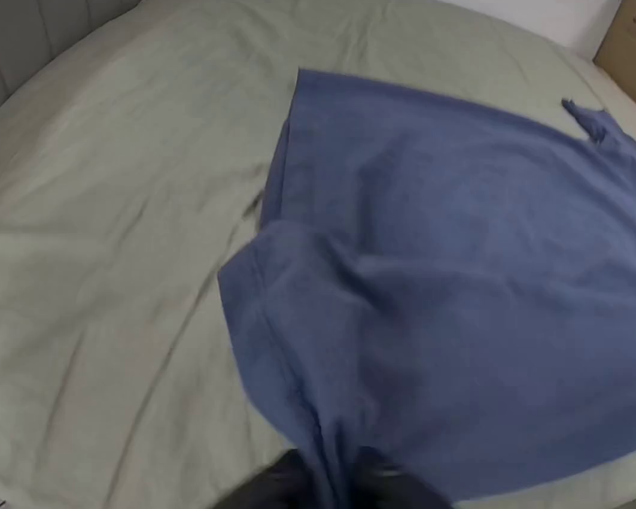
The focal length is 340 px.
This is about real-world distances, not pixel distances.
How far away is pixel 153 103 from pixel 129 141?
0.07 meters

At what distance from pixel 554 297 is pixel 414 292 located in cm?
10.4

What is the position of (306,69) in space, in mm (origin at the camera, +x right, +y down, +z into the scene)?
(-14, -213, 358)

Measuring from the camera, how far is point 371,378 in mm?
152

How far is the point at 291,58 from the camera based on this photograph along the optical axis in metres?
0.38

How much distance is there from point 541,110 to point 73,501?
606 mm

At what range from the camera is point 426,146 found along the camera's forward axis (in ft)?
0.89

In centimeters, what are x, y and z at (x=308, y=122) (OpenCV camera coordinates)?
(-0.8, -11.4, 28.2)

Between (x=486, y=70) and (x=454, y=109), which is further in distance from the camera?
(x=486, y=70)

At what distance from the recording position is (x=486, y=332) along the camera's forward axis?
0.574 ft

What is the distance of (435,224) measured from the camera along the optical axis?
0.713ft

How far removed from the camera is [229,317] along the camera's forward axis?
6.68 inches

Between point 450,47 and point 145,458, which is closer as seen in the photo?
point 145,458

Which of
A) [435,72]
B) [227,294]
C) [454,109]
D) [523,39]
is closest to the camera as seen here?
[227,294]

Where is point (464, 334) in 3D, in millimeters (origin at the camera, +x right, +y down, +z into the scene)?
(81, 42, 173)

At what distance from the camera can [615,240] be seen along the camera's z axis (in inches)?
9.18

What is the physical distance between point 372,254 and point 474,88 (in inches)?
13.10

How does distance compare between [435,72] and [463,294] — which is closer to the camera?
[463,294]

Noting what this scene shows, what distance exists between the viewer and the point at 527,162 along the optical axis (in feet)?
0.91

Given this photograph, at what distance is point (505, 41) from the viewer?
61.7cm

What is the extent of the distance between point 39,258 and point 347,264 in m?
0.21

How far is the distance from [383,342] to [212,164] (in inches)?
7.01

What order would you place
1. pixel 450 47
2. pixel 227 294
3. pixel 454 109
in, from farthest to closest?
pixel 450 47
pixel 454 109
pixel 227 294
